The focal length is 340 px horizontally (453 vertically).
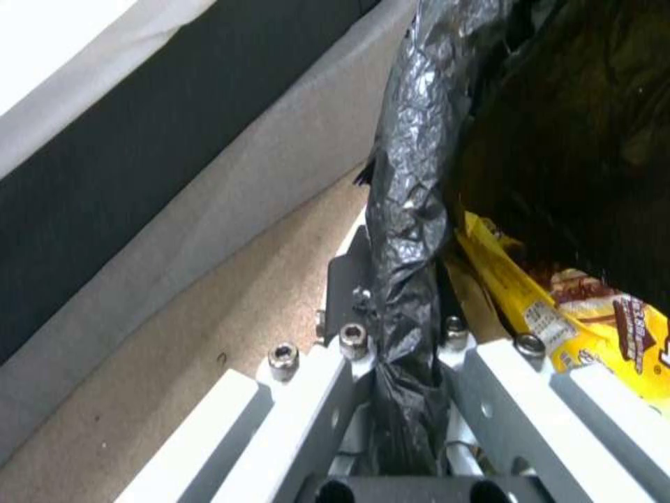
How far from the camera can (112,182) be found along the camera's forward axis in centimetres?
33.8

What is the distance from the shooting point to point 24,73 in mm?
233

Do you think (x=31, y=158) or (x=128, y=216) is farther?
(x=128, y=216)

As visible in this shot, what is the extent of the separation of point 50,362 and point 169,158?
0.33 metres

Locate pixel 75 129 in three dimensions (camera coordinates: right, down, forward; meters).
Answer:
(-0.234, -0.084, 0.295)

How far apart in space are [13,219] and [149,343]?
290 mm

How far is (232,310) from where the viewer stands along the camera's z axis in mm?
538

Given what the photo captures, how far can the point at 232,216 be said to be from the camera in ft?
1.79

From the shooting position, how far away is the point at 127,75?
1.018 ft

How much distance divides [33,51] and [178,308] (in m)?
0.38

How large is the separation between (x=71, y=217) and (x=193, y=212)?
184 millimetres

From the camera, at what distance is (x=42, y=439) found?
50.2 centimetres

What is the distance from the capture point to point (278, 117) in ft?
1.59

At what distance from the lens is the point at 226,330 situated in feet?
1.71

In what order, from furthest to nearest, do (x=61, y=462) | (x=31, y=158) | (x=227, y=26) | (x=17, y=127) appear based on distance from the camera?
1. (x=61, y=462)
2. (x=227, y=26)
3. (x=31, y=158)
4. (x=17, y=127)

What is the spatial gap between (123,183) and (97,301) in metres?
0.22

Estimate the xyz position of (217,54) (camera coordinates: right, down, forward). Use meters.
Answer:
(-0.132, -0.167, 0.371)

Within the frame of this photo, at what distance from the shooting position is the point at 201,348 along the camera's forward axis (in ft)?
1.70

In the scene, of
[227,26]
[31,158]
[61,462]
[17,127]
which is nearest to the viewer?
[17,127]

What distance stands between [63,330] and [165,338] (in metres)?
0.13

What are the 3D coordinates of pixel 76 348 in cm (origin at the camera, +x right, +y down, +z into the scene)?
(-39.5, 10.8, 50.1)

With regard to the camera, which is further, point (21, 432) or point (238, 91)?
point (21, 432)

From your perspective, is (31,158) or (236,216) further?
(236,216)
